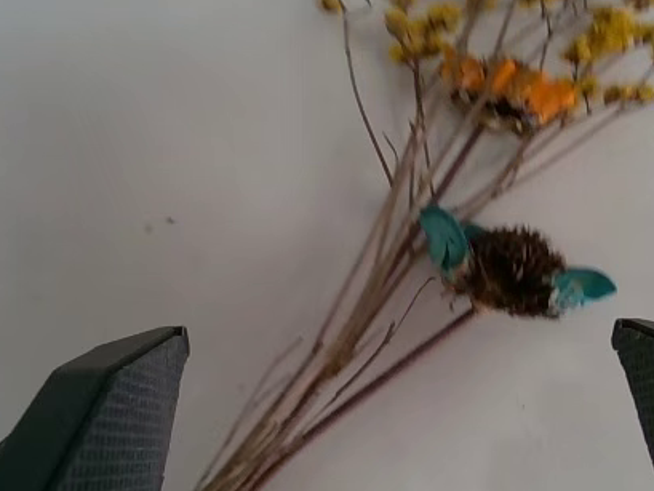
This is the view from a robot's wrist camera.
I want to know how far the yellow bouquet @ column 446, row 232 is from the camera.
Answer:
Around 16.3 centimetres.
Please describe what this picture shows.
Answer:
The picture shows a bunch of dried flowers with brown stems and yellow, orange and teal parts lying on a pale surface, with dark gripper fingers visible at the left and right edges.
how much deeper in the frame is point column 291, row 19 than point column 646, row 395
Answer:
Around 12.2 centimetres.
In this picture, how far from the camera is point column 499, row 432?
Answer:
Around 15.7 centimetres.
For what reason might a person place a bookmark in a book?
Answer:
A person might do so in order to find the page at which reading was stopped.
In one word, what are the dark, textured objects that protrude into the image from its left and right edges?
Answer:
Fingers
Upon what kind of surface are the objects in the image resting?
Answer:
They are resting on a plain, pale surface that appears white or light grey.
